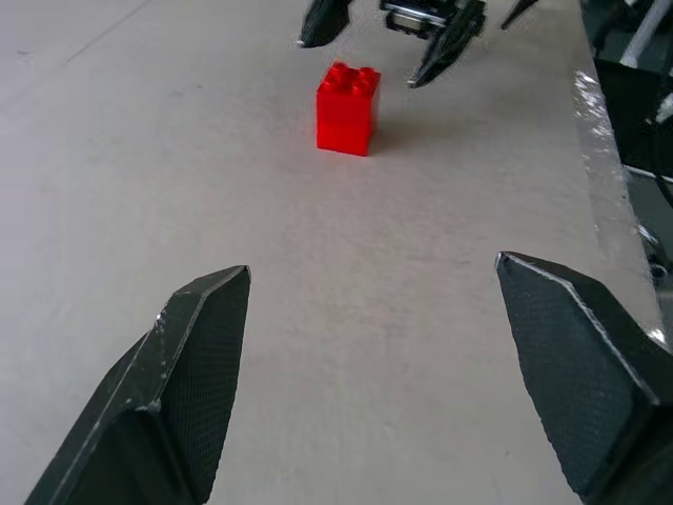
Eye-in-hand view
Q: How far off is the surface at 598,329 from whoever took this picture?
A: 0.065 metres
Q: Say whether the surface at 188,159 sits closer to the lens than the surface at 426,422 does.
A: no
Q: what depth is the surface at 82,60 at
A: 0.309 metres
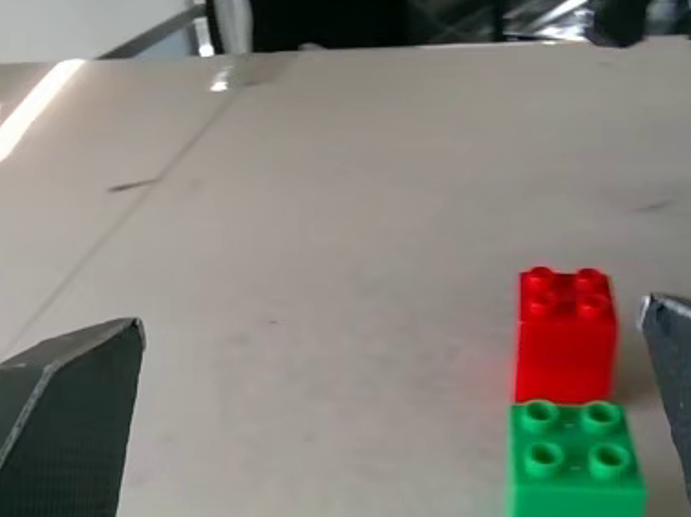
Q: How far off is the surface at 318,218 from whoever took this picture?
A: 0.372 metres
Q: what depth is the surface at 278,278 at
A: 0.324 metres
